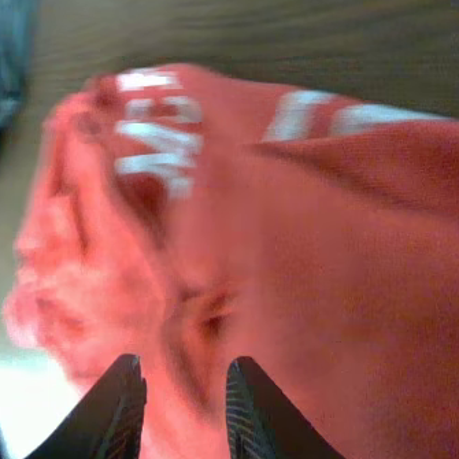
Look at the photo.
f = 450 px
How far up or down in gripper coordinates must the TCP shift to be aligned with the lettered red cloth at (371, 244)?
0.9 inches up
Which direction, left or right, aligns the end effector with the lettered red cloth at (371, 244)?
right
